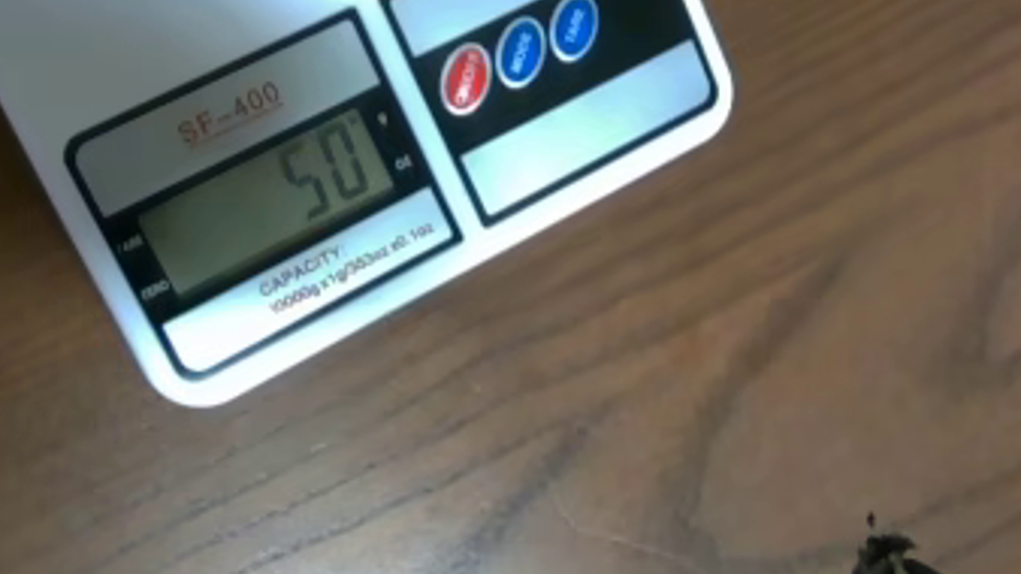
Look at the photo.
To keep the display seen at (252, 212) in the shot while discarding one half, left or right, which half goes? Right.
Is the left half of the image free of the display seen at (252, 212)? No.
